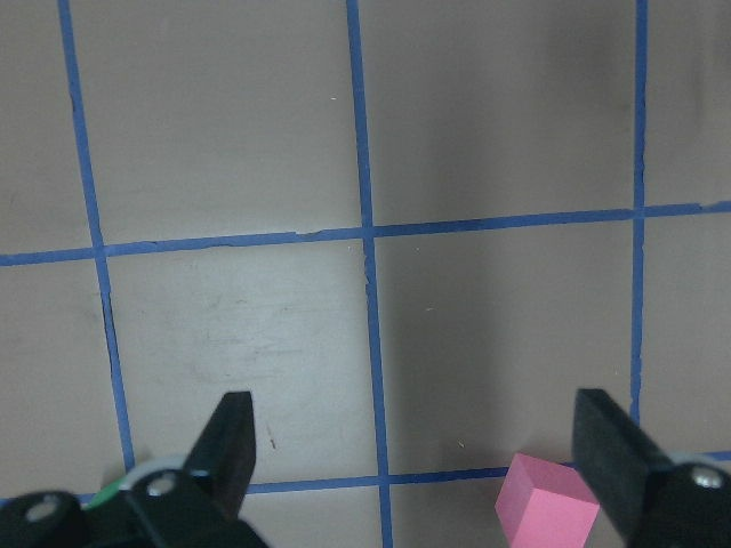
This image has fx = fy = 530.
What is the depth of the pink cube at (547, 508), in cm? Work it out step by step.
True span ≈ 8.5 cm
Endpoints: (499, 495), (594, 522)
Apparent span = √((594 − 499)² + (522 − 495)²) = 99 px
Distance from the camera = focal length × true span ÷ apparent span = 530 × 8.5 ÷ 99 = 45.5 cm
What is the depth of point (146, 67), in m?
0.45
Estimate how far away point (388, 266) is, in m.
0.48
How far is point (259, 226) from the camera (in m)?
0.47
